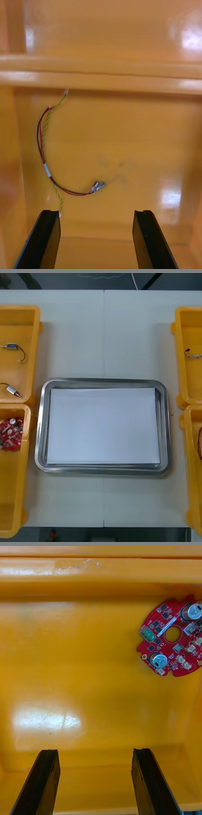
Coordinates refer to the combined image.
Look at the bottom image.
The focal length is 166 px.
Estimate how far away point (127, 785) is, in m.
0.255
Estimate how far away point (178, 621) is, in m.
0.188
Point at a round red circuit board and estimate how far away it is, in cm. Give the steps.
Pixel: (172, 638)
Edges: (169, 599), (169, 671)
Size in pixels = 671 − 599 = 72 px
True size ≈ 8.2 cm
Distance = focal length × true size ÷ size in pixels = 166 × 8.2 ÷ 72 = 18.9 cm
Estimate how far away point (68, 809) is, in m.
0.231
